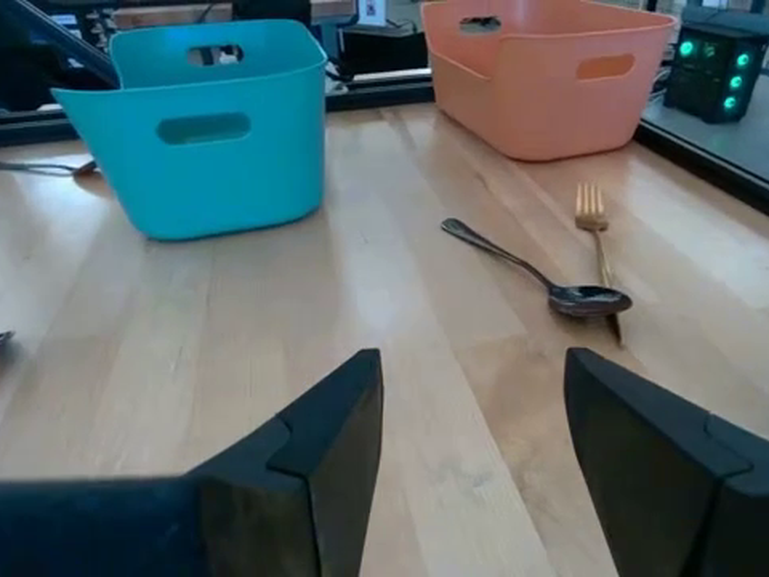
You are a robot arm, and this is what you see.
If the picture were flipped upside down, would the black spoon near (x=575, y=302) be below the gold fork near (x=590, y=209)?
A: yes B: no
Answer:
B
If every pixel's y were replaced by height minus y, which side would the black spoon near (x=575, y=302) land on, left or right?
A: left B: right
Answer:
B
